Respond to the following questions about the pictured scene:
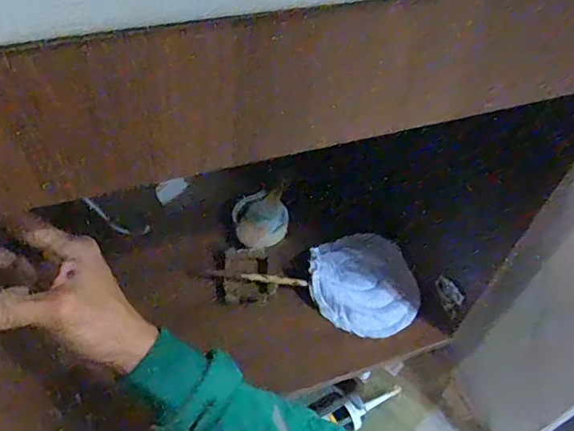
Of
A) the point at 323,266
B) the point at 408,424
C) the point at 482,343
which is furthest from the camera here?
the point at 408,424

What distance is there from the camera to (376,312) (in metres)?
0.735

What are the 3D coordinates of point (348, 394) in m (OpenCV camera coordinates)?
(0.101, 0.293, 0.855)

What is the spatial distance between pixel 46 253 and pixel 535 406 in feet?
2.638

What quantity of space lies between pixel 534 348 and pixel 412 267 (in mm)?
223

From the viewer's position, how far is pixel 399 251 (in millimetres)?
767

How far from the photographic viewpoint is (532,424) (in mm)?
854

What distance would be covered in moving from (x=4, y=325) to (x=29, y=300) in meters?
0.020

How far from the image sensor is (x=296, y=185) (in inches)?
31.22

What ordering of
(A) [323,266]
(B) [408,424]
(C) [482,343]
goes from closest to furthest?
(A) [323,266] < (C) [482,343] < (B) [408,424]

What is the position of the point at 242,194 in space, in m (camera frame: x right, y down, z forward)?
(-0.066, -0.032, 0.773)

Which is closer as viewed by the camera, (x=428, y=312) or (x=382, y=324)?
(x=382, y=324)

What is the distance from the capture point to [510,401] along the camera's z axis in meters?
0.855

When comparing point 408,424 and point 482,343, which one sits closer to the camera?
point 482,343

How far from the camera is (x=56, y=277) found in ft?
1.129

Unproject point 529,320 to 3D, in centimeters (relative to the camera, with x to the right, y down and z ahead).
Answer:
(34.8, 15.1, 75.8)

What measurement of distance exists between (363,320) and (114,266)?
0.369 metres

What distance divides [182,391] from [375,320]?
41.2cm

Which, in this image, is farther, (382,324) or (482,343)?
(482,343)

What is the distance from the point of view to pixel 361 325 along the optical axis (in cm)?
72.3

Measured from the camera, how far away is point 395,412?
913 millimetres

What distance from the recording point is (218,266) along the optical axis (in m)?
0.764

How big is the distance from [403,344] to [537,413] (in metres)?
0.234
